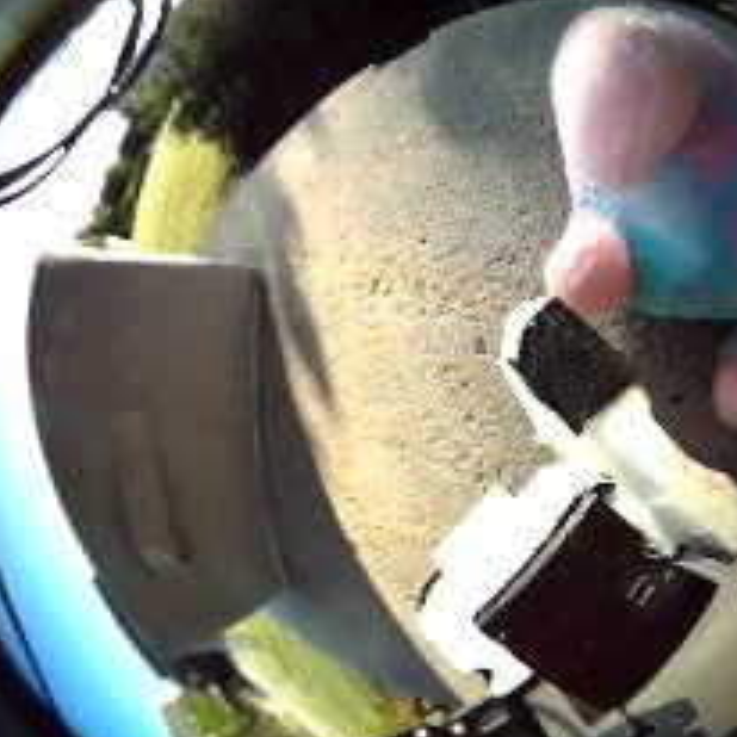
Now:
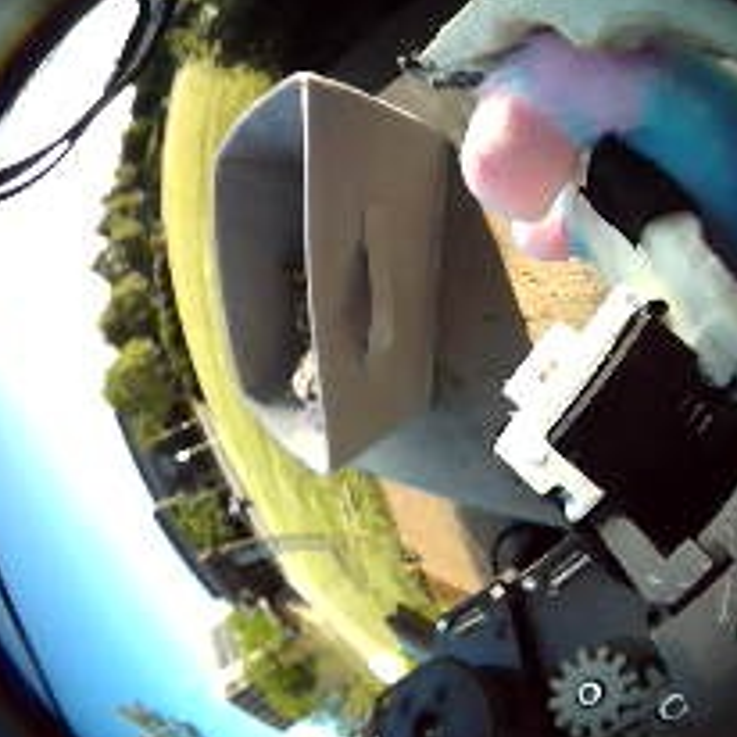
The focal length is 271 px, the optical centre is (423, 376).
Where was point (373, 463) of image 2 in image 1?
[266, 608]
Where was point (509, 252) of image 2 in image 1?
[322, 455]
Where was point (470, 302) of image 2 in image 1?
[295, 502]
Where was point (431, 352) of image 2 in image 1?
[271, 542]
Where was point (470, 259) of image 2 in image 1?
[286, 451]
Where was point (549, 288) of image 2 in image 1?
[372, 515]
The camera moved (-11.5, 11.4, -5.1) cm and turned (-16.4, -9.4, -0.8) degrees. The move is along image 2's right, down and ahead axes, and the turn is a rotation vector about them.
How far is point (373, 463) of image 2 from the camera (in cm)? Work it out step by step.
Same point in image 1: (266, 608)
Lens distortion: too large to triangulate
Estimated depth ≈ 53.5 cm
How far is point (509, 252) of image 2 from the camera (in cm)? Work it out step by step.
Same point in image 1: (322, 455)
Lens distortion: too large to triangulate
Estimated depth ≈ 22.8 cm
